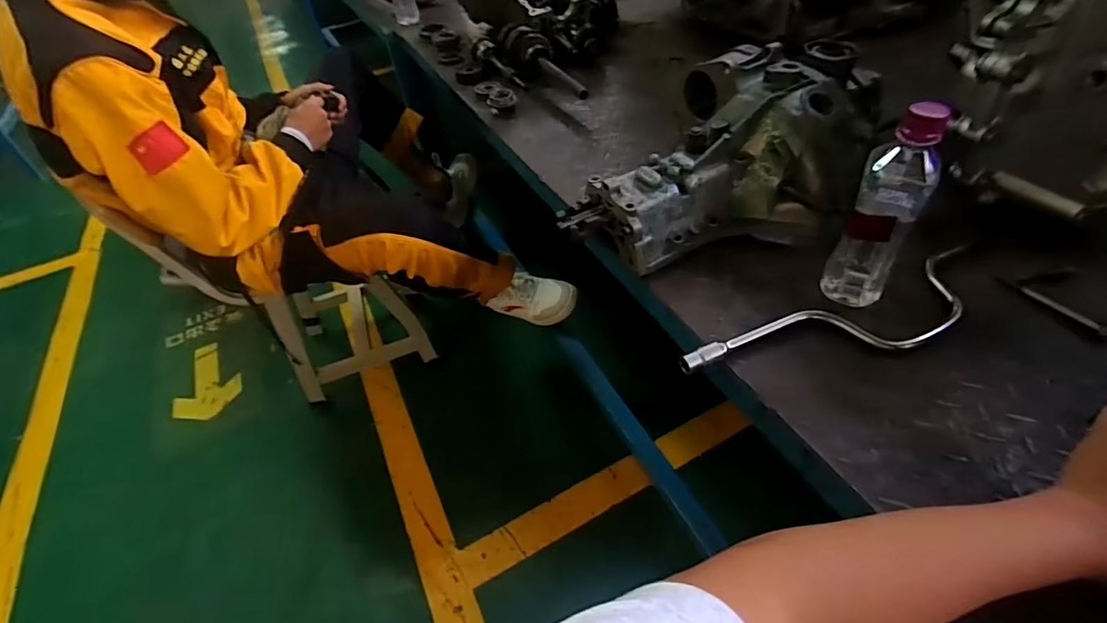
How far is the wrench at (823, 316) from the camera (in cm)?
52.7
